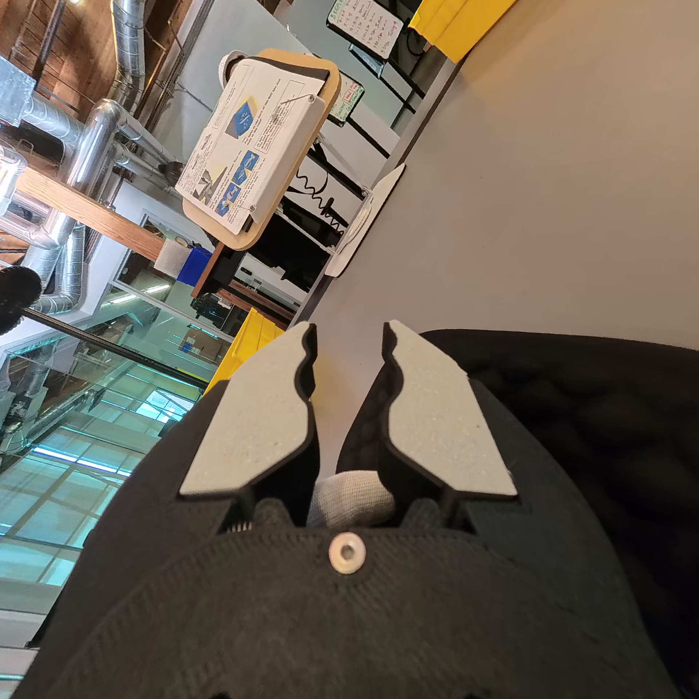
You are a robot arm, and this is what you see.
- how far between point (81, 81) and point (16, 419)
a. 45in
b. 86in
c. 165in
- c. 165in
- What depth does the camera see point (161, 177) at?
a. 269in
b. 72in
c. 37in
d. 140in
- d. 140in
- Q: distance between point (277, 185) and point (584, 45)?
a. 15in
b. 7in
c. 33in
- a. 15in
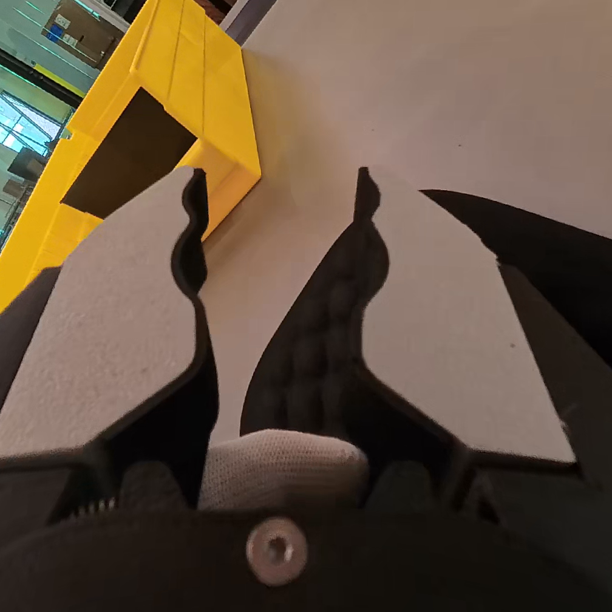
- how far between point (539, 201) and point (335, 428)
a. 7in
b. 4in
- b. 4in
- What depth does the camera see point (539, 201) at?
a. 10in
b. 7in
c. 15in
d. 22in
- b. 7in
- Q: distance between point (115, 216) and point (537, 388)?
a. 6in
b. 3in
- b. 3in
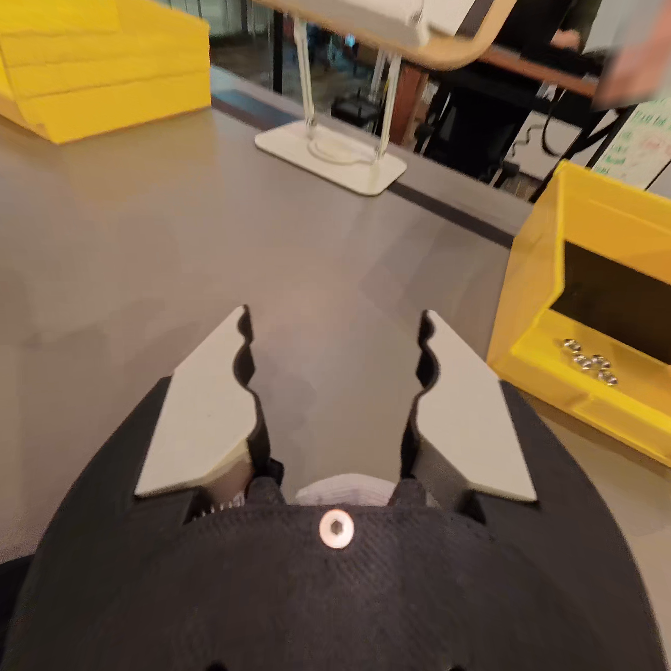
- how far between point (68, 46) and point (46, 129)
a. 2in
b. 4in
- b. 4in
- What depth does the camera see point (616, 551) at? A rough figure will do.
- 2in.
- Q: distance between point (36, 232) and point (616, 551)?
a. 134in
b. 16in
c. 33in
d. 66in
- b. 16in
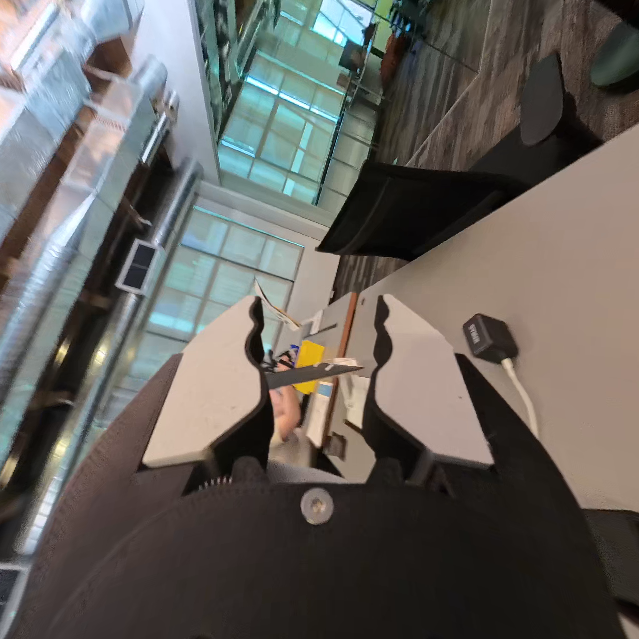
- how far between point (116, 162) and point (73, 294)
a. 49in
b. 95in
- a. 49in
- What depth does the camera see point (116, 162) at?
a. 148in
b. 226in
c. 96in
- c. 96in
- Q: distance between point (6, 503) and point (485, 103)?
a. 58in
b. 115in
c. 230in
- c. 230in
